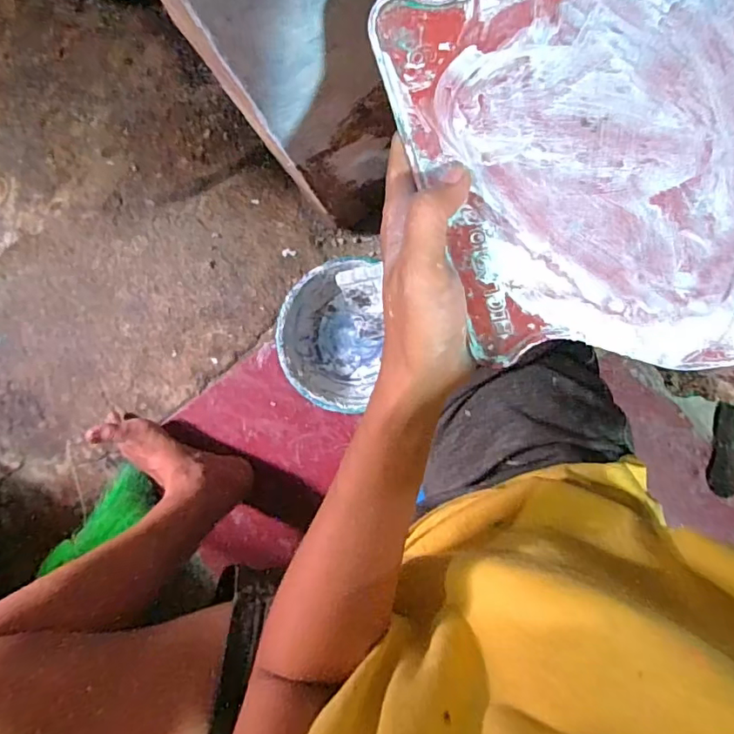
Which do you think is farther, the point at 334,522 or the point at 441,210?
the point at 334,522

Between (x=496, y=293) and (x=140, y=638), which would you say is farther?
(x=140, y=638)

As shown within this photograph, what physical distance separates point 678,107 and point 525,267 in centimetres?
9.0

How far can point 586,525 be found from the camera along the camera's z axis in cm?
38.6

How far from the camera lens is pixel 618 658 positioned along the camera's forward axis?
0.245 m

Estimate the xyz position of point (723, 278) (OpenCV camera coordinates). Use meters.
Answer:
(0.153, -0.039, 0.210)

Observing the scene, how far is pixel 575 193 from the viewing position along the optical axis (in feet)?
0.704

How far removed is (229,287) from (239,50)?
1.710 feet

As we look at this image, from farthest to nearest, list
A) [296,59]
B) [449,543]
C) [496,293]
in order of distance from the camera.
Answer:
[449,543] → [296,59] → [496,293]

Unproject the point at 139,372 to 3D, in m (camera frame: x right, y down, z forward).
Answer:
(-0.321, 0.000, 0.772)

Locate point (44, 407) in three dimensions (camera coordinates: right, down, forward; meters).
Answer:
(-0.458, 0.049, 0.791)

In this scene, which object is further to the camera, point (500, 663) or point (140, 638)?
point (140, 638)

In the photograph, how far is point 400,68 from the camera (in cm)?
21.4

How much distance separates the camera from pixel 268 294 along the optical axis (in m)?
0.766

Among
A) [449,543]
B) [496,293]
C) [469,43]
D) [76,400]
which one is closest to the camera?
[469,43]

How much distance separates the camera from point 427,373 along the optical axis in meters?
0.244

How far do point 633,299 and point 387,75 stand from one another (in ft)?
0.495

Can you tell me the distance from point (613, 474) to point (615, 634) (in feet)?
0.690

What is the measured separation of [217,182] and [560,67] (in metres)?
0.687

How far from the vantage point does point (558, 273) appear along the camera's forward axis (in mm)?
233

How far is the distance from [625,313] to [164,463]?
2.047 feet

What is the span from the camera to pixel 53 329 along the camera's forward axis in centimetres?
79.9

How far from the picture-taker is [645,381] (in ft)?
2.391
